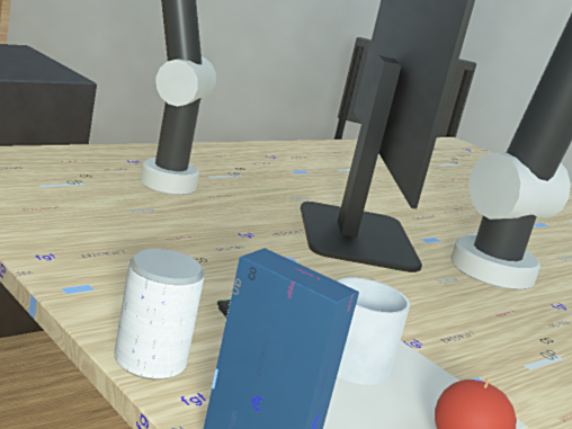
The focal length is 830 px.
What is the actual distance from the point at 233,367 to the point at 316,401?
0.251 feet

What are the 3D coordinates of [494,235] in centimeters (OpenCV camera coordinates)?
(30.5, 3.1, 124.7)

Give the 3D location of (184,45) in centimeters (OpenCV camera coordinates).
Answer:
(-15.6, -26.0, 125.4)

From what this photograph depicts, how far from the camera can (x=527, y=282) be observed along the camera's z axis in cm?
124.8

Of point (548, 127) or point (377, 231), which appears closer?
point (548, 127)

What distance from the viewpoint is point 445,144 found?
209.4 centimetres

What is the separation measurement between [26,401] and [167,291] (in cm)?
132.9

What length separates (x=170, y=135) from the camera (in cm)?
129.7

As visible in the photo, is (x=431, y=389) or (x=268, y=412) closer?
(x=268, y=412)

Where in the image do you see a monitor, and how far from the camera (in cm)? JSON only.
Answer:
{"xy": [403, 91], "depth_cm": 116.2}

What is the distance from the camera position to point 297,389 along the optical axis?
0.660m

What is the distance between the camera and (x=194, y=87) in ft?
4.106

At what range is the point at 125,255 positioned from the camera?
1.059 meters

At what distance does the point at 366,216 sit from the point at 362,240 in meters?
0.120

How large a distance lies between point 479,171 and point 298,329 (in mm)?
673

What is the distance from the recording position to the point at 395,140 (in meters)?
1.157

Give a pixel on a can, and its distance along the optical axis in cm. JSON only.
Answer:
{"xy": [158, 313], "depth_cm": 77.2}

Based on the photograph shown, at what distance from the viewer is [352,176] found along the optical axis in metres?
1.271

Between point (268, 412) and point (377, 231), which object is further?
point (377, 231)

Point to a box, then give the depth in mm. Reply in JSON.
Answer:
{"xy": [277, 364], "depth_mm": 667}
